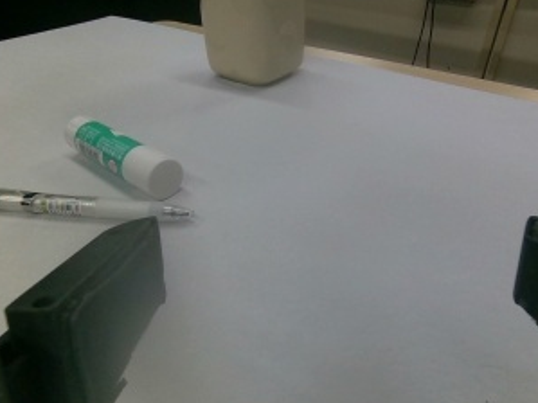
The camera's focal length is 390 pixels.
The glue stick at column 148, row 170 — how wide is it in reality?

2.4 centimetres, roughly.

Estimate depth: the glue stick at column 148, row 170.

I'd estimate 22.0 centimetres.

